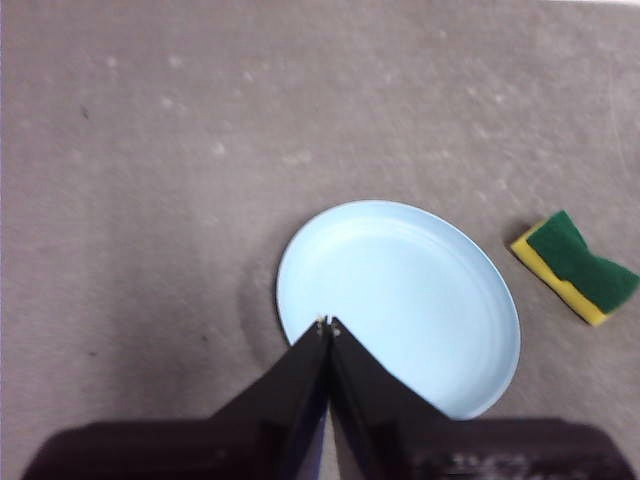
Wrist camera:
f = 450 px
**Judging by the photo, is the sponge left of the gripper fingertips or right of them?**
Right.

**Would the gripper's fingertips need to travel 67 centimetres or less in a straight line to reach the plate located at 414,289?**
Yes.

